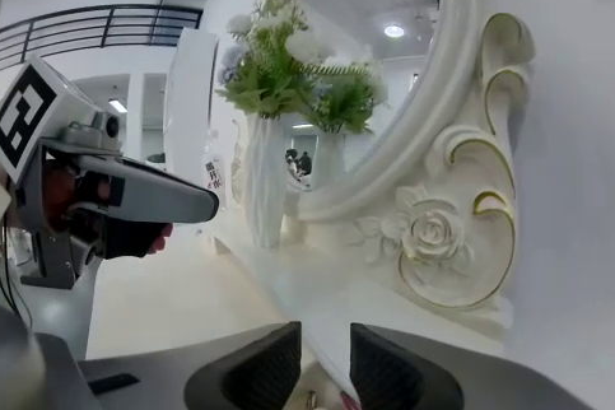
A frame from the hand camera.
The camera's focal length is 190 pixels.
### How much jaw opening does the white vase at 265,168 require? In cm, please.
6.4 cm

